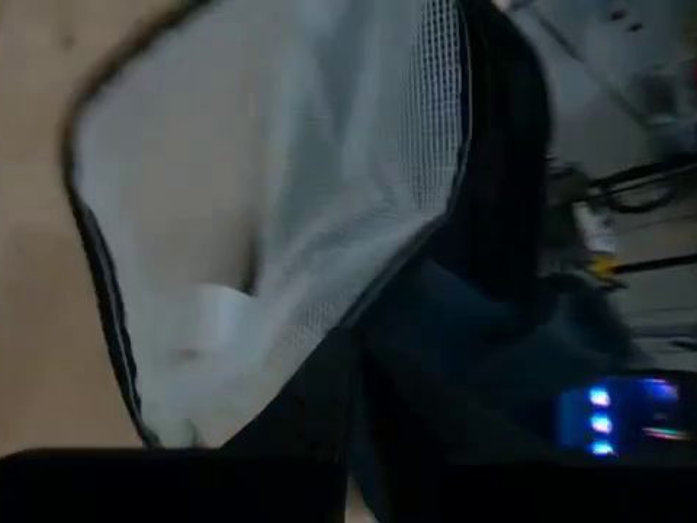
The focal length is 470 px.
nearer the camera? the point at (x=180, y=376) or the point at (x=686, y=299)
The point at (x=180, y=376)
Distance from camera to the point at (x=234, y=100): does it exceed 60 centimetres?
No
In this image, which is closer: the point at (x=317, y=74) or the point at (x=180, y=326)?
The point at (x=180, y=326)
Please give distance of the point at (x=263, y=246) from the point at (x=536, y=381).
23.7 centimetres
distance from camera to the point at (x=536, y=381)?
38.0 centimetres
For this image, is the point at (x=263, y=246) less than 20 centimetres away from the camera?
No
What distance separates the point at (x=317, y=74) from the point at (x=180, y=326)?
22.2 centimetres
